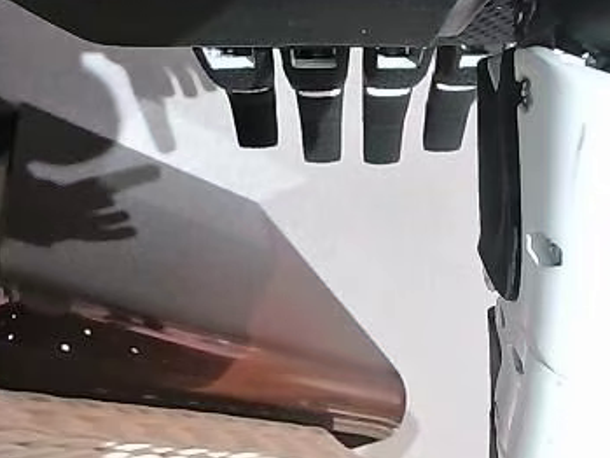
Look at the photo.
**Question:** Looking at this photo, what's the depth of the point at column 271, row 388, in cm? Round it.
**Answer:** 39

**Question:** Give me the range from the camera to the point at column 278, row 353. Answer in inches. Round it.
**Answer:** 15

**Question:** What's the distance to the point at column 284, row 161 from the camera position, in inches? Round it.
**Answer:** 32

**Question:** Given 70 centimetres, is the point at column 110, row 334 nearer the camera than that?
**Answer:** Yes.

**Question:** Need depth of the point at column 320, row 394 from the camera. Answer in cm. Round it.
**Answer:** 41

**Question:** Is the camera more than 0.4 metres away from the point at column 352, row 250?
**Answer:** Yes.

